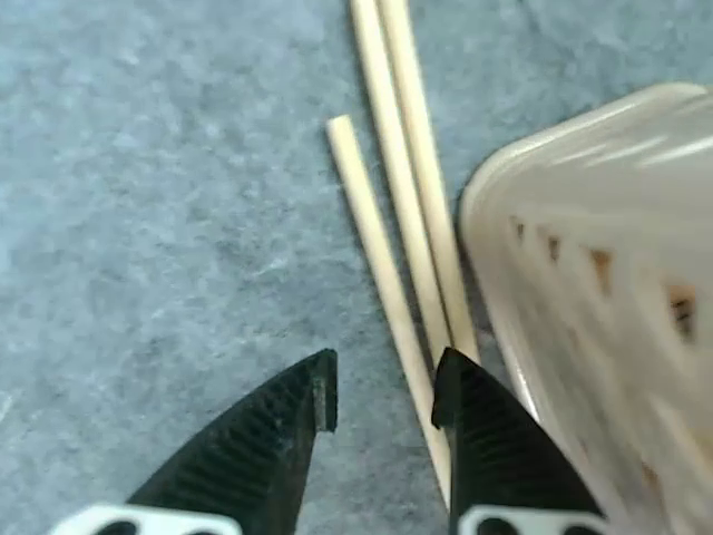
depth at the grey tabletop at pixel (168, 201): 12.3 cm
the basket at pixel (602, 246)–the grey tabletop at pixel (168, 201) distance: 9.8 cm
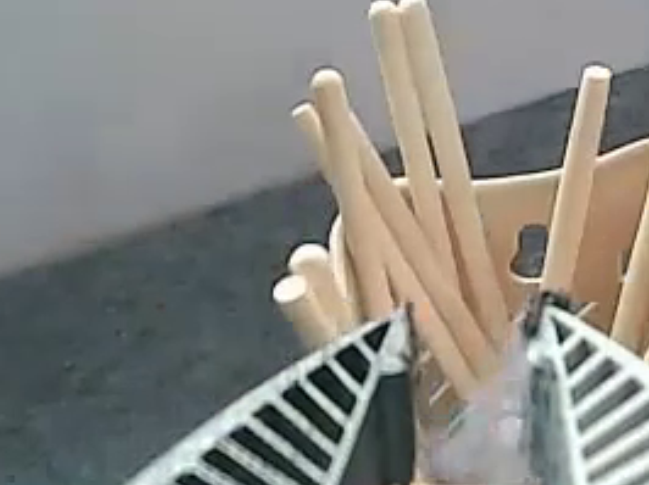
depth at the spot at pixel (47, 159): 43.6 cm
the spot at pixel (228, 20)–the spot at pixel (42, 35) distance: 6.6 cm
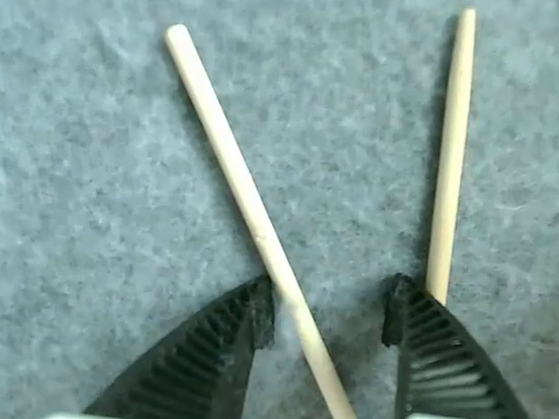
depth at the pale wooden chopstick at pixel (241, 176): 11.2 cm
the spot at pixel (13, 30)–the pale wooden chopstick at pixel (241, 176) distance: 6.1 cm
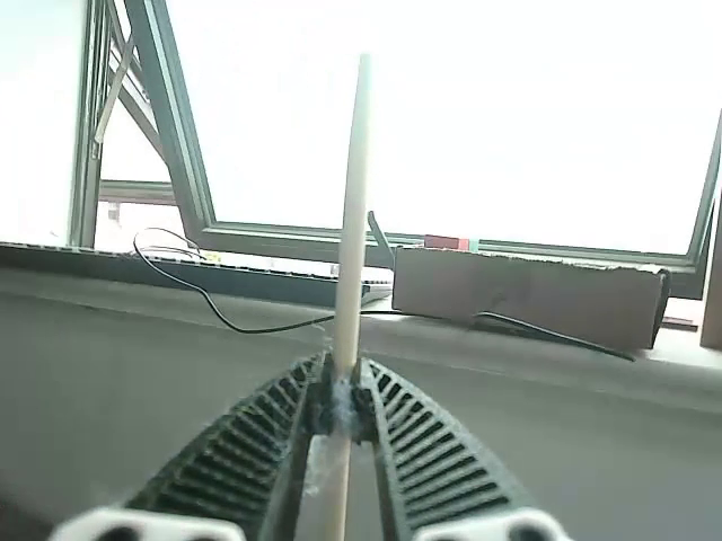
depth at the spot at pixel (264, 78): 75.9 cm
the spot at pixel (264, 78)–the spot at pixel (552, 187) distance: 44.9 cm
